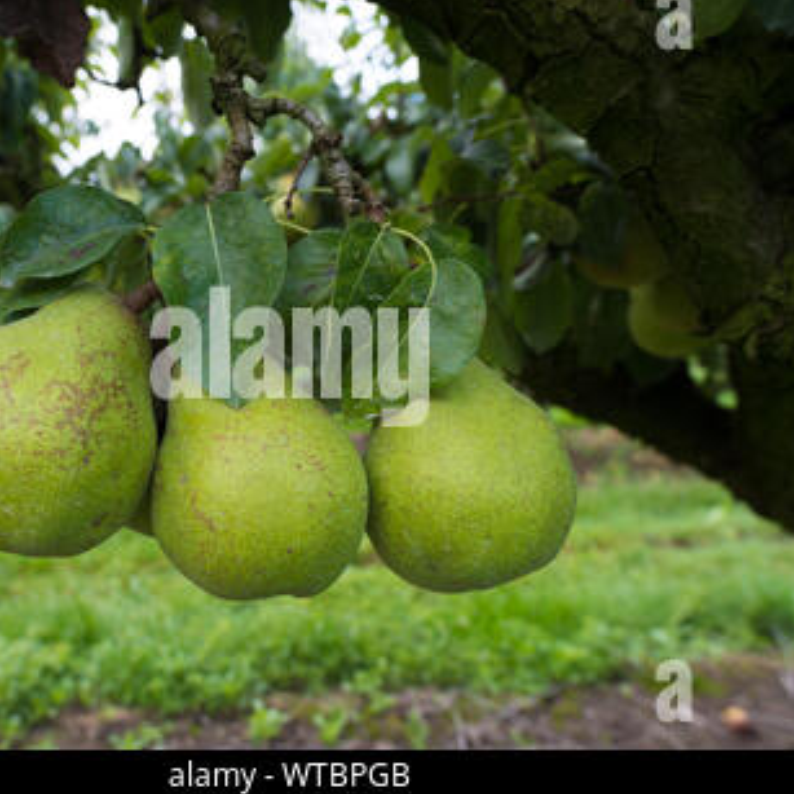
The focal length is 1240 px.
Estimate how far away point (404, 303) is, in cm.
41.8
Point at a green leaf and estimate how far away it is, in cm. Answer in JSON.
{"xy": [221, 254], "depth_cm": 40.7}
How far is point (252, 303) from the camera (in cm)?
40.0
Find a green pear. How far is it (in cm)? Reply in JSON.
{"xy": [42, 428], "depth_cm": 39.8}
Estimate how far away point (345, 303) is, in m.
0.419
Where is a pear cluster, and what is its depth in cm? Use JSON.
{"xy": [234, 466], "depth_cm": 41.2}
